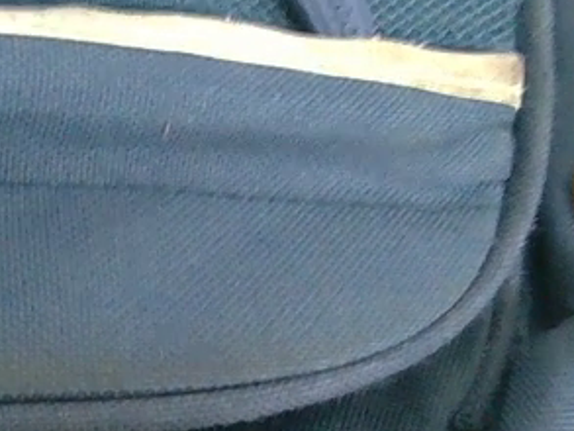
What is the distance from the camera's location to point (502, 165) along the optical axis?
0.415 ft

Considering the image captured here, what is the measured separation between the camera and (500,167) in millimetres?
126

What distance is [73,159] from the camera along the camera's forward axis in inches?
4.04

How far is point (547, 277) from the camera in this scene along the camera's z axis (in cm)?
15.0

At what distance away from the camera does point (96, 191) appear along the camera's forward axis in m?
0.106

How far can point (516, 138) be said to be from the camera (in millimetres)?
132

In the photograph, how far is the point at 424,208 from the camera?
12.0cm

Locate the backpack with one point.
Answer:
(51,273)
